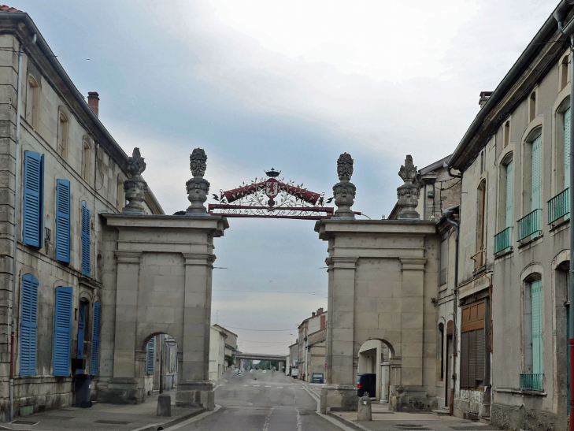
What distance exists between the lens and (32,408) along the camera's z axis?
20706 mm

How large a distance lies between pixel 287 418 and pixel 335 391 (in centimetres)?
359

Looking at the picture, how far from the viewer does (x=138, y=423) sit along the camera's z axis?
790 inches

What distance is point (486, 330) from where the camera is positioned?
71.8ft

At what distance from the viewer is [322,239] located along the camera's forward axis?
99.0 ft

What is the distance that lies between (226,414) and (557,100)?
1543cm

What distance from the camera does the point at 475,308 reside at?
23310mm

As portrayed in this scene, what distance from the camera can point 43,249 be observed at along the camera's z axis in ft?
72.9

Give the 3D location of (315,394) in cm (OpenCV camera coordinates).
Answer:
(170, 1069, 4872)

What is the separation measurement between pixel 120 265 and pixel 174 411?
630 centimetres

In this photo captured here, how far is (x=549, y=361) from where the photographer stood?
15.9 m

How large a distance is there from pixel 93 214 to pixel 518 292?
610 inches

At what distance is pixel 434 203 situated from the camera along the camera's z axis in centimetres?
3750

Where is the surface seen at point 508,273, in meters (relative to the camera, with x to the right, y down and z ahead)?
(5.26, 1.37, 19.37)

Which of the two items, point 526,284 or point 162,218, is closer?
point 526,284

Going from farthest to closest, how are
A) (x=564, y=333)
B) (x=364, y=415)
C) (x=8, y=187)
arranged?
(x=364, y=415) → (x=8, y=187) → (x=564, y=333)

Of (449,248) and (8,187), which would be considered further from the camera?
(449,248)

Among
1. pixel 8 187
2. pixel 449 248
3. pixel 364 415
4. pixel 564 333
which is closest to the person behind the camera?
pixel 564 333

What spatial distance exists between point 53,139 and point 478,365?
1356 cm

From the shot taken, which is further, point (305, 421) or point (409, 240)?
point (409, 240)

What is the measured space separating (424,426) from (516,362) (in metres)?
3.47

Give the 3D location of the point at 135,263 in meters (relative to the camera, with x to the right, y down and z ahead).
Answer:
(-5.43, 1.73, 29.27)

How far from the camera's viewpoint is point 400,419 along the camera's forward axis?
2387 cm
